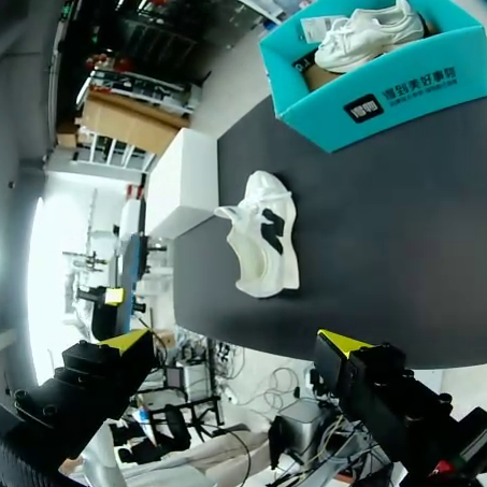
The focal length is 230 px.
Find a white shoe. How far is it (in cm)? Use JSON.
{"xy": [259, 239], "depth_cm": 42.9}
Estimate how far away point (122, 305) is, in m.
0.328
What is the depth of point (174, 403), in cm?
212.5
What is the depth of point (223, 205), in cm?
70.6
